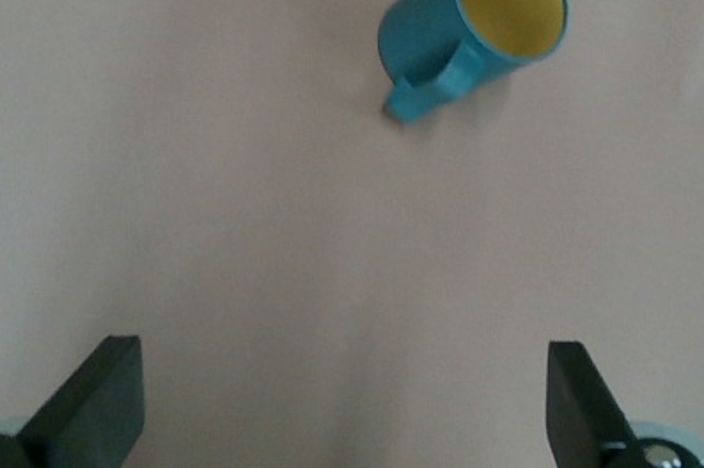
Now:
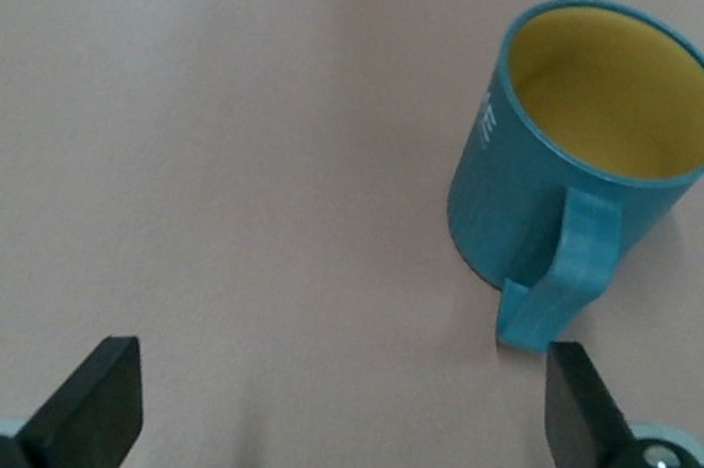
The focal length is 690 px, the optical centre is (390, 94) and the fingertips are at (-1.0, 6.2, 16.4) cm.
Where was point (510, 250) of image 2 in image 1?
[411, 61]
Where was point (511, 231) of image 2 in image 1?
[418, 51]
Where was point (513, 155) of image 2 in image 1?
[439, 9]
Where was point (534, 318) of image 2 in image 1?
[411, 102]
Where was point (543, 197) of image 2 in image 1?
[446, 40]
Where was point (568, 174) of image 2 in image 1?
[464, 33]
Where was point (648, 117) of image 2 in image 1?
[521, 17]
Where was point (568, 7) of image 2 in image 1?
out of view
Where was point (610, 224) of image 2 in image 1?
[475, 68]
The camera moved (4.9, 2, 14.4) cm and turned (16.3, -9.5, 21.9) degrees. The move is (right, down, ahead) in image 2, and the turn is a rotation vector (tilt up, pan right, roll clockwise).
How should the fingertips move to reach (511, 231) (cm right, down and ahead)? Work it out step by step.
Same point in image 1: (418, 51)
Lens distortion: small
With the camera's turn undone = (418, 51) rotated by (-16.3, 9.5, -21.9) degrees = (553, 216)
Shift in x = 553 - 511 = 42 px
Pixels from centre = 553 - 390 = 163 px
Depth = (focal length × move right - pixels from centre × move ahead) / shift = (690 × 4.9 - 163 × 14.4) / 42 = (3381 - 2347.2) / 42 = 1033.8 / 42 = 24.6 cm
Right of the camera = (x - centre x) × depth / focal length = (511 - 390) × 24.6 / 690 = 4.3 cm
Down from the camera = (y - centre y) × depth / focal length = (231 - 94) × 24.6 / 690 = 4.9 cm
From the fingertips = (right, down, depth) - fingertips = (4.3, 4.9, 24.6) - (-1.0, 6.2, 16.4) = (5.3, -1.3, 8.2) cm
Would the fingertips close on that exact spot? no
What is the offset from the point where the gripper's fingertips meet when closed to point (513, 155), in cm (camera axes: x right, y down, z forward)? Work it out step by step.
Same point in image 1: (439, 9)
Lens distortion: small
With the camera's turn undone = (439, 9) rotated by (-16.3, 9.5, -21.9) degrees = (556, 168)
Shift in x = 556 - 513 = 43 px
Pixels from centre = 556 - 390 = 166 px
Depth = (focal length × move right - pixels from centre × move ahead) / shift = (690 × 4.9 - 166 × 14.4) / 43 = (3381 - 2390.4) / 43 = 990.6 / 43 = 23.0 cm
Right of the camera = (x - centre x) × depth / focal length = (513 - 390) × 23.0 / 690 = 4.1 cm
Down from the camera = (y - centre y) × depth / focal length = (155 - 94) × 23.0 / 690 = 2.0 cm
From the fingertips = (right, down, depth) - fingertips = (4.1, 2.0, 23.0) - (-1.0, 6.2, 16.4) = (5.1, -4.2, 6.6) cm
Would the fingertips close on that exact spot? no
